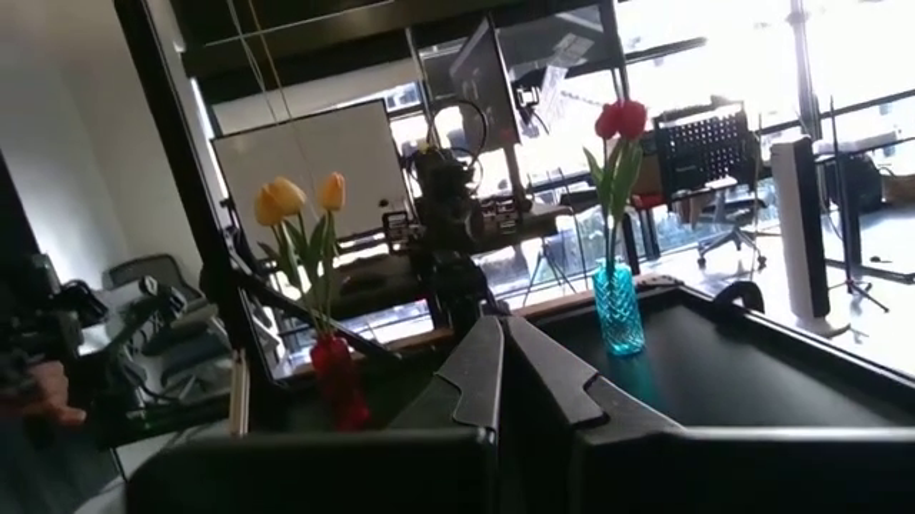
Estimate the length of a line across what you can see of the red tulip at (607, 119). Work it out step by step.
Physical span ≈ 4.2 cm
Edge pixels: (604, 139), (610, 104)
Apparent span = √((610 − 604)² + (139 − 104)²) = 36 px
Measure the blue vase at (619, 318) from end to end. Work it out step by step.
Physical span ≈ 10.7 cm
Edge pixels: (611, 279), (627, 354)
Apparent span = √((627 − 611)² + (354 − 279)²) = 77 px
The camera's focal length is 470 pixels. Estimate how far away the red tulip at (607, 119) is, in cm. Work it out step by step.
Distance = focal length × physical span / apparent span = 470 × 4.2 / 36 = 54.8 cm
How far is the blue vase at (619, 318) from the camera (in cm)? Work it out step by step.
Distance = focal length × physical span / apparent span = 470 × 10.7 / 77 = 65.3 cm
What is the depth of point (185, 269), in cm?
351.7
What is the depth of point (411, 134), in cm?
355.5
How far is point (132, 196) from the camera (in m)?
3.421
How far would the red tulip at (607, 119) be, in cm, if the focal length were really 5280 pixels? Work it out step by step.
Distance = focal length × physical span / apparent span = 5280 × 4.2 / 36 = 616.0 cm
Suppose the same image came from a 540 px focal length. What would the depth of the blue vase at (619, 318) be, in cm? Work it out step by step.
Distance = focal length × physical span / apparent span = 540 × 10.7 / 77 = 75.0 cm
